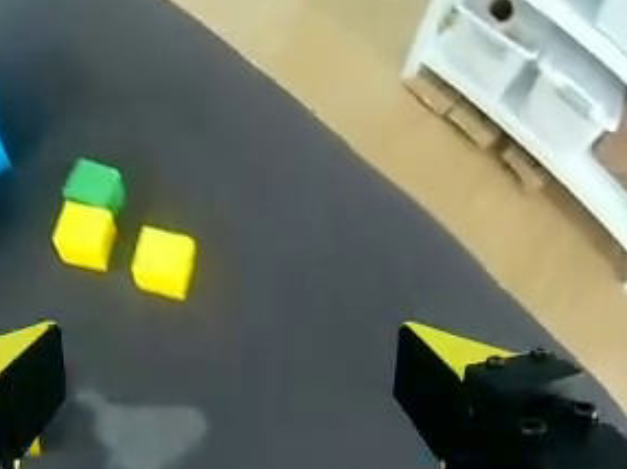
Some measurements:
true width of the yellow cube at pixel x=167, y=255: 35 mm
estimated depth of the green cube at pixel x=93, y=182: 291 mm
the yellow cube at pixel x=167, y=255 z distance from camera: 266 mm
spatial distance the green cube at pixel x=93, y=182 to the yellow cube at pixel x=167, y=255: 72 mm
